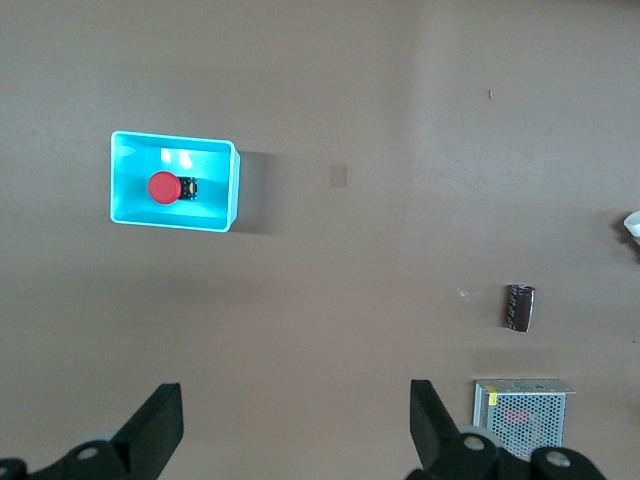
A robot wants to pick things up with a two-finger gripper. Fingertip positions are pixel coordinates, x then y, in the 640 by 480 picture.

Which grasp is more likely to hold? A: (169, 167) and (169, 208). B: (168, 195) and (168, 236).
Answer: A

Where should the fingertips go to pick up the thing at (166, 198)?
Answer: [[172, 163], [174, 212]]

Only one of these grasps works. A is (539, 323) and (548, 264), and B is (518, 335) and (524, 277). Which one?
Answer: B

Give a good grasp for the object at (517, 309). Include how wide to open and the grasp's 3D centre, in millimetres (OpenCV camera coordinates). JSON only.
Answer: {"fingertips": [[513, 335], [523, 277]], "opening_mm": 87, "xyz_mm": [279, 89, 551]}

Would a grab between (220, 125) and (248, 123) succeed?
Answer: No

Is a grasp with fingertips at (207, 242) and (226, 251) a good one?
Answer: No

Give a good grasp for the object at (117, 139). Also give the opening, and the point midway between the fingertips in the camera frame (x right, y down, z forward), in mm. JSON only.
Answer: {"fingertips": [[178, 233], [179, 212]], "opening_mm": 27, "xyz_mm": [-185, -28, 497]}

